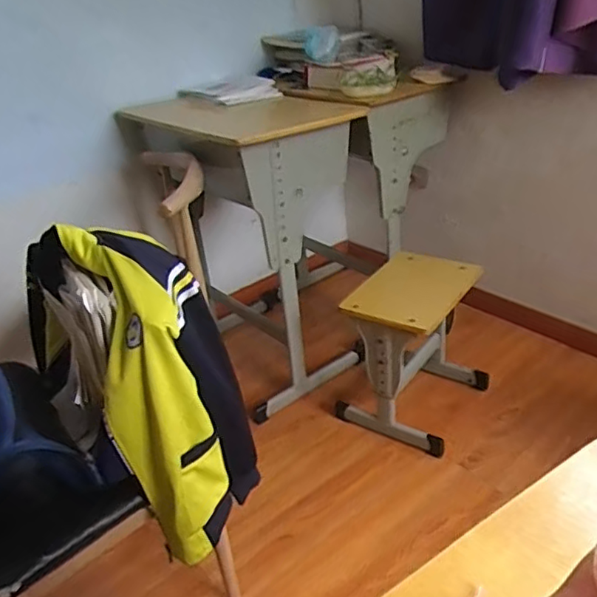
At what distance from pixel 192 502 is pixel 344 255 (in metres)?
1.469

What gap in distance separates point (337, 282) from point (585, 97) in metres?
1.023

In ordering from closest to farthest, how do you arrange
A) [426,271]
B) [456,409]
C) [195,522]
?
[195,522]
[426,271]
[456,409]

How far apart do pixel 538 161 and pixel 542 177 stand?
0.048m

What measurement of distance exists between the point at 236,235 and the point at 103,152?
21.82 inches

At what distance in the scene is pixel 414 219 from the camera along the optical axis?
6.050ft

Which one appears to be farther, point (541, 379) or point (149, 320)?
point (541, 379)

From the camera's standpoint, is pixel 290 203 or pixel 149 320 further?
pixel 290 203

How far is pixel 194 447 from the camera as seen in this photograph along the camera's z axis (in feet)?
2.891

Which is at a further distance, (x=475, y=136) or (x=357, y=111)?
(x=475, y=136)

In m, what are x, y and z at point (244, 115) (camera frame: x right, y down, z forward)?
(-0.140, -0.478, 1.527)

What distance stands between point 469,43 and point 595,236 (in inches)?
24.51

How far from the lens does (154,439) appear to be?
0.836 metres

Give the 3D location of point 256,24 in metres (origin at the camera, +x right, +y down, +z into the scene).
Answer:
(-0.131, -0.858, 1.833)

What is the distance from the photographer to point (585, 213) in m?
1.590

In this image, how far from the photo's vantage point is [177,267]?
89.3 cm

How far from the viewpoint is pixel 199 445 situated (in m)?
0.893

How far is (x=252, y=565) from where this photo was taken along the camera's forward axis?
123.5cm

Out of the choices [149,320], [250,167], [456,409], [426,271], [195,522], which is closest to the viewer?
[149,320]

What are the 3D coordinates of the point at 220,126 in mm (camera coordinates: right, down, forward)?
(-201, -442, 1505)

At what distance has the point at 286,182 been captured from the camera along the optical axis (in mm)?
1350

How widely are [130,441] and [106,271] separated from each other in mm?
246

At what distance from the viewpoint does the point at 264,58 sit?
6.057 ft
